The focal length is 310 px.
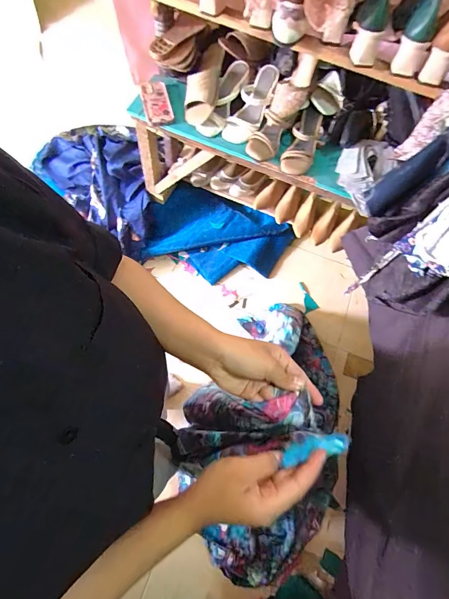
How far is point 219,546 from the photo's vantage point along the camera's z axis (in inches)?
42.66

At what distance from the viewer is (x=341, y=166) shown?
0.880 m

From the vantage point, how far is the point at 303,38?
27.98 inches

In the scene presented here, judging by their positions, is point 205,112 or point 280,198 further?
point 280,198

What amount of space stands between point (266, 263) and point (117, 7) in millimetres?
1005

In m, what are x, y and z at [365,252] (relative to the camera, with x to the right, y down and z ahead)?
(0.460, -0.154, 1.026)

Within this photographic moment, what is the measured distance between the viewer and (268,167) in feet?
3.024

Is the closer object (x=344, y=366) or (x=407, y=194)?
(x=407, y=194)

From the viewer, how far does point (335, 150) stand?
2.974ft

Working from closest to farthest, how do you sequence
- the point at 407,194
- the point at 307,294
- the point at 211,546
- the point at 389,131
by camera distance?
the point at 407,194, the point at 389,131, the point at 211,546, the point at 307,294

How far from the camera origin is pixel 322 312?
1.575 meters

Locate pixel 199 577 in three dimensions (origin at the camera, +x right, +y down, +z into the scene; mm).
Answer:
(-87, 958, 1084)

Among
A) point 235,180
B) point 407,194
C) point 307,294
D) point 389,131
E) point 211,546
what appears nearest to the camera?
point 407,194

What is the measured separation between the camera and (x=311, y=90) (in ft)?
2.856

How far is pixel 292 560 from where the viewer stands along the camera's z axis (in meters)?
1.090

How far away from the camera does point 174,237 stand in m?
1.450

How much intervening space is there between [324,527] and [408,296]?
36.51 inches

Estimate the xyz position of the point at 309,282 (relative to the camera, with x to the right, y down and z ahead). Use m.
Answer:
(0.393, -0.079, 1.447)

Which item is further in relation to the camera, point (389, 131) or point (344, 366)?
point (344, 366)

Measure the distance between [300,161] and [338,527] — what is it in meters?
1.279

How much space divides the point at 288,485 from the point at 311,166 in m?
0.826

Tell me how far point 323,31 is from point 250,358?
740mm

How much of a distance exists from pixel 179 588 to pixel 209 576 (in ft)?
0.351
